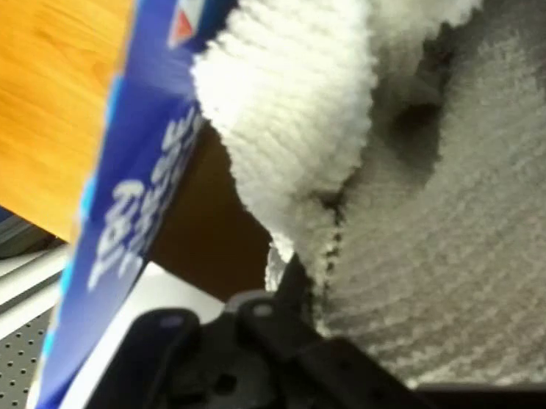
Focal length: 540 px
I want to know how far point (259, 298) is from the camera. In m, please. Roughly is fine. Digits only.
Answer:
0.12
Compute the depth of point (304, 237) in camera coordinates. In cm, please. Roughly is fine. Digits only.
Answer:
15
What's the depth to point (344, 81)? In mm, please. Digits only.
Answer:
146
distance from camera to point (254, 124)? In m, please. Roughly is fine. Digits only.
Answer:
0.15
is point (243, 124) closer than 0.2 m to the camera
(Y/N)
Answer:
Y
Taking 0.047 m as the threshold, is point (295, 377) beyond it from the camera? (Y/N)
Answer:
Y
